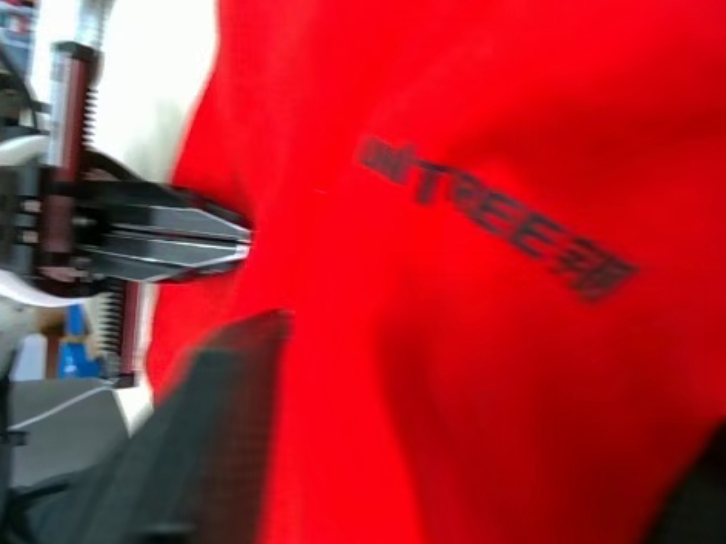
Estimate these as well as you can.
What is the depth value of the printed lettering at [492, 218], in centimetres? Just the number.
9.3
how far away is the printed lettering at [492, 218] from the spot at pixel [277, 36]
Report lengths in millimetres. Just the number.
106
